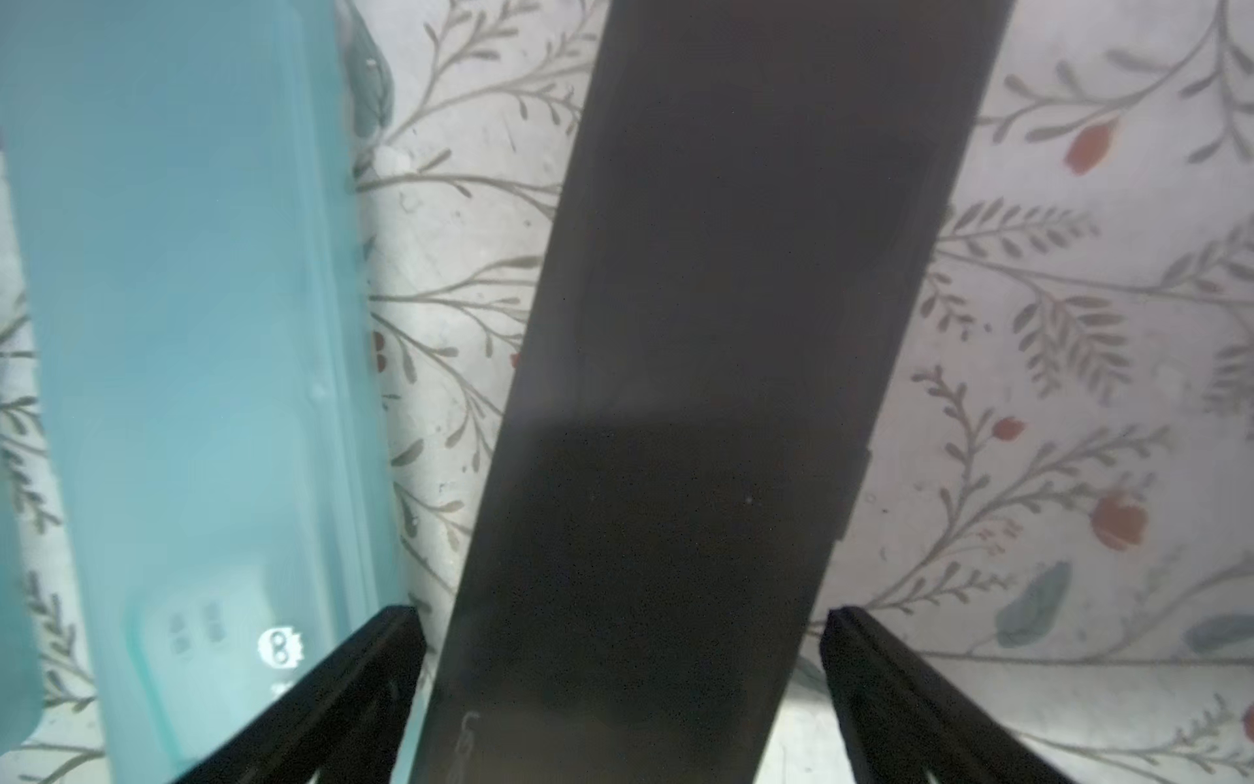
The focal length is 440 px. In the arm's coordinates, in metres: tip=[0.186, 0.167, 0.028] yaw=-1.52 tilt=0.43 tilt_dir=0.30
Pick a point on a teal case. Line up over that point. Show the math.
Teal case: at (172, 107)
Spot straight below the gripper: (632, 592)
Error right in the picture ≈ -0.121 m
Error up in the picture ≈ 0.117 m
Picture right, in the arm's axes = (cos(yaw), sin(yaw)) = (cos(-1.52), sin(-1.52)) = (0.051, -0.999)
Picture up, in the arm's axes = (-sin(yaw), cos(yaw)) = (0.999, 0.051)
Move = error right × picture right + error up × picture up = -0.121 × (0.051, -0.999) + 0.117 × (0.999, 0.051) = (0.111, 0.127) m
New position = tip + move = (0.186, 0.167) + (0.111, 0.127) = (0.297, 0.294) m
Distance to move = √(0.111² + 0.127²) = 0.169 m
Lined up before moving (within 0.02 m)? 0.169 ≥ 0.02, so no
